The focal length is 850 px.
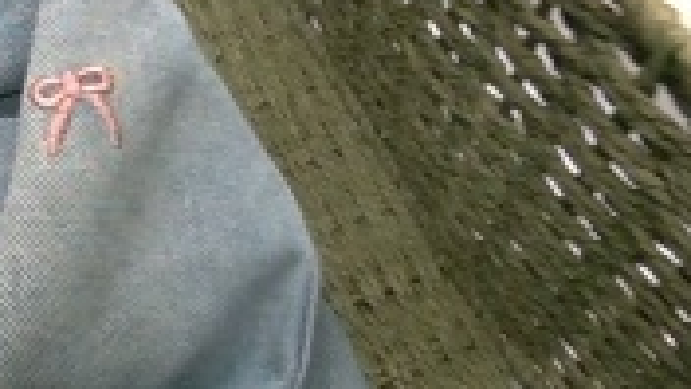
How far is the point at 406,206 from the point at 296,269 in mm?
76

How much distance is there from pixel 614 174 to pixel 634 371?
47 mm

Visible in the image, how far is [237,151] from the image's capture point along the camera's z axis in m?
0.185

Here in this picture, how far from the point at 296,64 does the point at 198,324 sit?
131 mm

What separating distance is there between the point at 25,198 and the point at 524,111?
0.344 ft

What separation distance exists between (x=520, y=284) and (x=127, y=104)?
108 mm

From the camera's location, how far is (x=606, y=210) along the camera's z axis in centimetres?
17.4

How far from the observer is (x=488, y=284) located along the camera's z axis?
0.230 m

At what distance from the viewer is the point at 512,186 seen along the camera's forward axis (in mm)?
203

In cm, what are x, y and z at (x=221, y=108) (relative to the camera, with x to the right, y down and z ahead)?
(-2.7, -1.8, 18.5)

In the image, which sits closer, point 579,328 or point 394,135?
point 579,328

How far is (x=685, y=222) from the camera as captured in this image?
0.156 meters

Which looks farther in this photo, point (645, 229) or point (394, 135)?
point (394, 135)

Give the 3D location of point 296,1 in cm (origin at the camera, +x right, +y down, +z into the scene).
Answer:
(-1.7, -6.4, 29.3)

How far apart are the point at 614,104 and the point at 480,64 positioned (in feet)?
0.138

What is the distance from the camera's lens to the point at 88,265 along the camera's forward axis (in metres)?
0.151

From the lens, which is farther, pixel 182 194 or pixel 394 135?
pixel 394 135

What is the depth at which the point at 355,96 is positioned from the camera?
0.900 ft

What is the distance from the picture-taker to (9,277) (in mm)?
141

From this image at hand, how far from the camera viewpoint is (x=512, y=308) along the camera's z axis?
0.223 meters

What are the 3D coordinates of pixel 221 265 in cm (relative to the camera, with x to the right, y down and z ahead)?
(-2.6, 1.5, 17.5)
